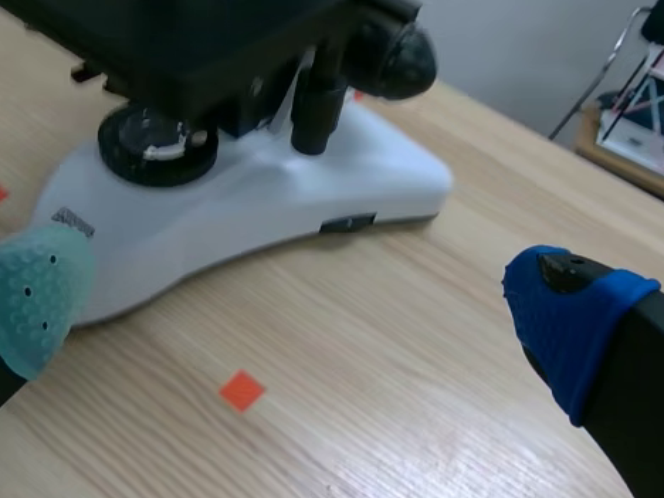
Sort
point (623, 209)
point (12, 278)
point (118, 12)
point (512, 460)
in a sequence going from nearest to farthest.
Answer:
point (12, 278), point (118, 12), point (512, 460), point (623, 209)

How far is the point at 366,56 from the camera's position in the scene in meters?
0.322

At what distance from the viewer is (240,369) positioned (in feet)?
1.049

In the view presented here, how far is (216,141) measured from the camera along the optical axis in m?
0.318

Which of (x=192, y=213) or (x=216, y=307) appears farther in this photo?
(x=216, y=307)

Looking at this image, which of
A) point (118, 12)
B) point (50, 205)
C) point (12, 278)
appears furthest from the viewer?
point (50, 205)

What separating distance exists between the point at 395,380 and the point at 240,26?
0.219 meters

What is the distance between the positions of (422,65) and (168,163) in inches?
6.09

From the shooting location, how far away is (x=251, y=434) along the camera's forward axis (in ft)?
0.974

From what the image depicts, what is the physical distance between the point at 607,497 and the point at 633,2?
3.997ft

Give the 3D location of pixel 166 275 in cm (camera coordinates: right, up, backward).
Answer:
(-9.3, -1.5, -31.5)

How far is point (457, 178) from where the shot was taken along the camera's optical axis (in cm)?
47.5

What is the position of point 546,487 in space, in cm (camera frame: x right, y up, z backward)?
(12.2, -13.6, -31.1)

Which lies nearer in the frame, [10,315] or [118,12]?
[10,315]

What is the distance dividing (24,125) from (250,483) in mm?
305

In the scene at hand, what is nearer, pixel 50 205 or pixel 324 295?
pixel 50 205

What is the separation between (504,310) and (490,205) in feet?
0.350

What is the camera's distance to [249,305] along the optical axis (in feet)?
1.144

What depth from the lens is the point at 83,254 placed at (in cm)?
11.2

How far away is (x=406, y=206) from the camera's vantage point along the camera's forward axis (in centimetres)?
40.2

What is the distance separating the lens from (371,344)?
1.145 feet

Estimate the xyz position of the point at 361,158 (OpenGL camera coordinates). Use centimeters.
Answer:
(2.0, 6.2, -38.0)

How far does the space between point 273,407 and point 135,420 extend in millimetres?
72
